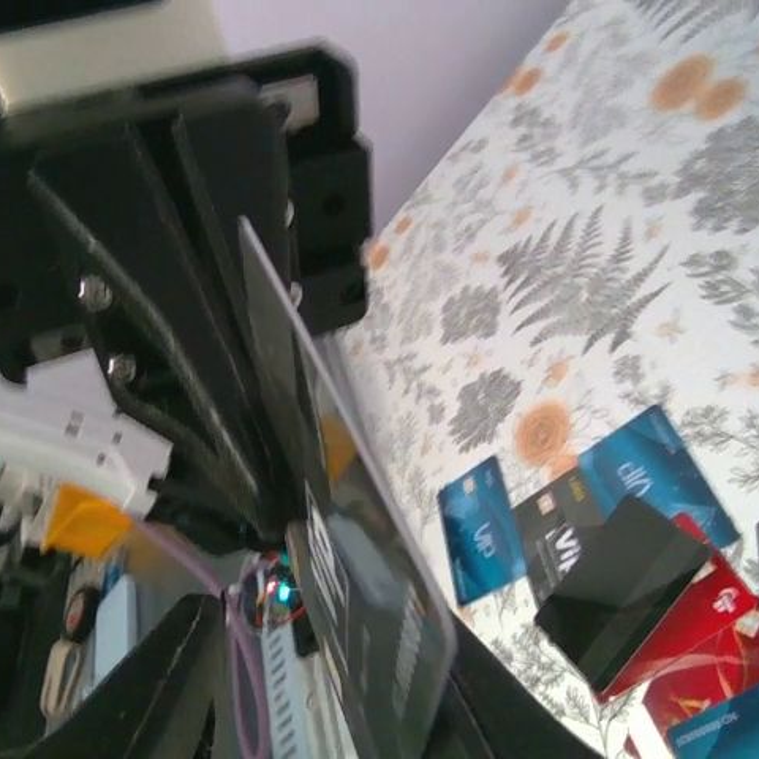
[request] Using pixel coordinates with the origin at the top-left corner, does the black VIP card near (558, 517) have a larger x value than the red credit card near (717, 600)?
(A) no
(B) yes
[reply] A
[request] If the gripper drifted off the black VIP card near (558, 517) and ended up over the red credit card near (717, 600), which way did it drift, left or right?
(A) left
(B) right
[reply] B
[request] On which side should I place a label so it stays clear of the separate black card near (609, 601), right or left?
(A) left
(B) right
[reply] A
